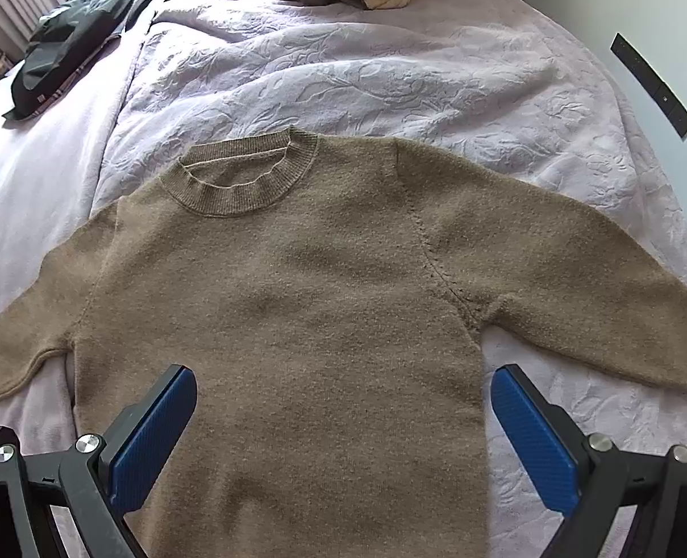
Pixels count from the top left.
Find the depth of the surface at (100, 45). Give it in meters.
~0.476 meters.
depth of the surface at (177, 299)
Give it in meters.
~0.305 meters.
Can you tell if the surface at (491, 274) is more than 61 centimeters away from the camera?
No.
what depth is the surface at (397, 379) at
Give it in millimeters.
~260 millimeters.
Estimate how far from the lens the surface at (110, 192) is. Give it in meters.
~0.362 meters.
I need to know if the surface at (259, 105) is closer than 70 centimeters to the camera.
Yes.
